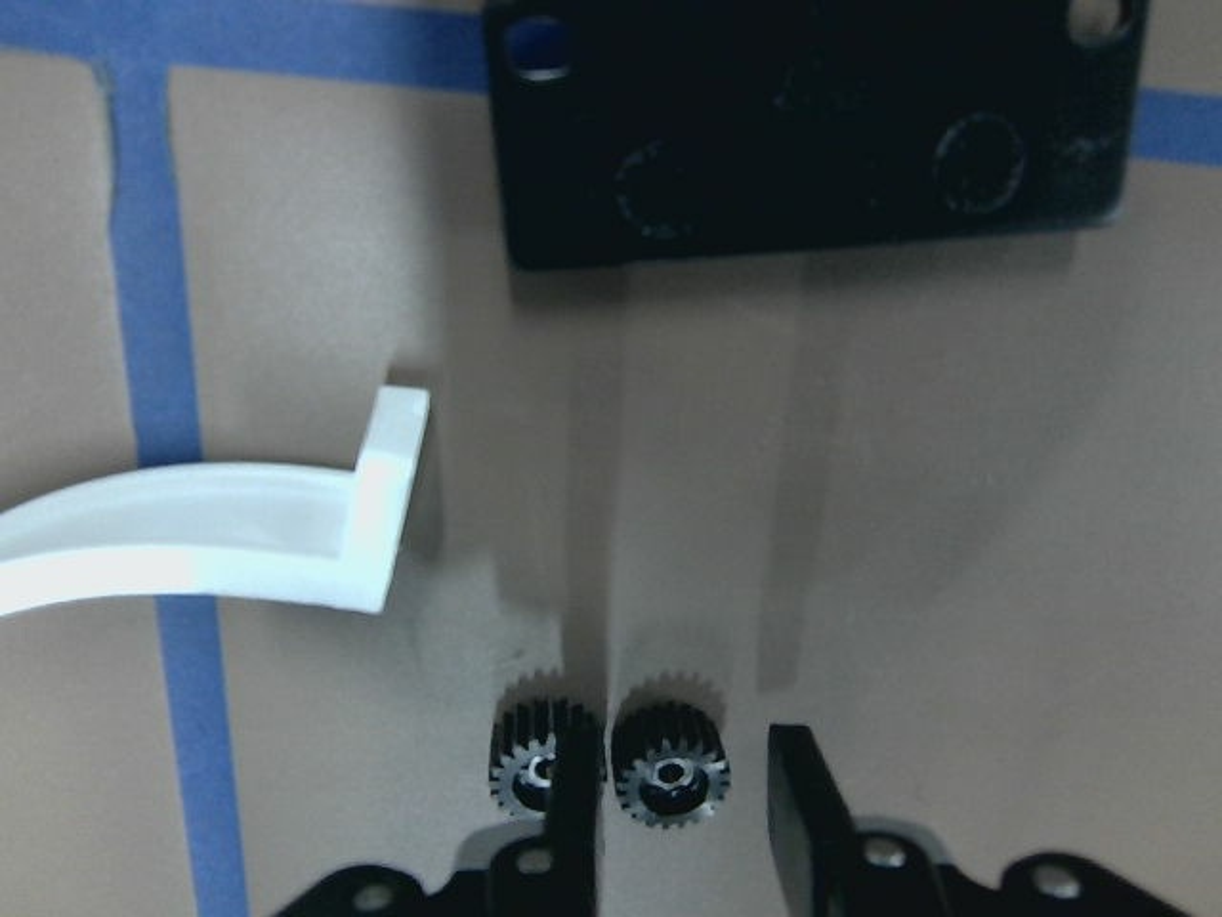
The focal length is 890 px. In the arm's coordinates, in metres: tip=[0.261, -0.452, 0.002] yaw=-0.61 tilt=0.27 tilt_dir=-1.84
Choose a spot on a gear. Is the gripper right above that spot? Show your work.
Gear: at (669, 755)
Spot straight below the gripper: (682, 769)
Error right in the picture ≈ -0.002 m
Error up in the picture ≈ 0.003 m
Picture right, in the arm's axes = (cos(yaw), sin(yaw)) = (cos(-0.61), sin(-0.61)) = (0.820, -0.573)
Picture up, in the arm's axes = (-sin(yaw), cos(yaw)) = (0.573, 0.820)
Move = error right · picture right + error up · picture up = -0.002 · (0.820, -0.573) + 0.003 · (0.573, 0.820) = (0.000, 0.004) m
Target = tip + move = (0.261, -0.452) + (0.000, 0.004) = (0.261, -0.448) m
Distance to move = √(0.000² + 0.004²) = 0.004 m
Lined up (within 0.02 m)? 0.004 < 0.02, so yes
